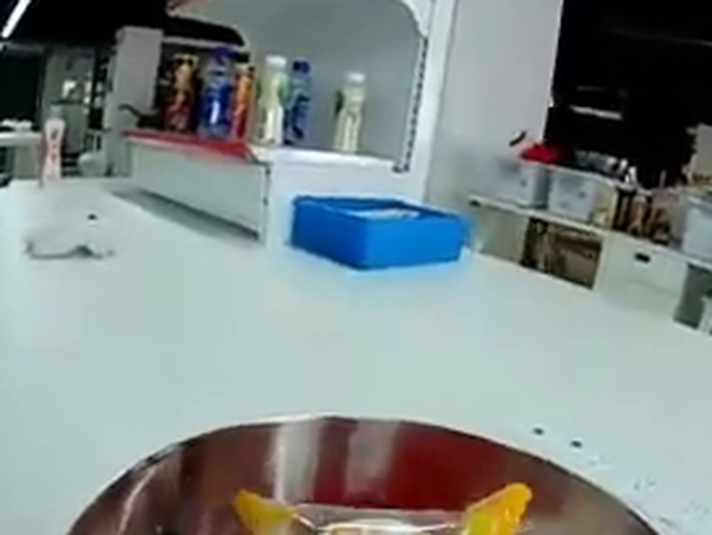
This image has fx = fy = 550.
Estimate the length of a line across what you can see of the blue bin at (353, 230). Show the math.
Physical span ≈ 31.5 cm
Edge pixels: (293, 230), (465, 237)
Apparent span = √((465 − 293)² + (237 − 230)²) = 172 px
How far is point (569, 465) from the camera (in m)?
0.379
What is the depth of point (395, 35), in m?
1.057
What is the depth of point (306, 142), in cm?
121.5
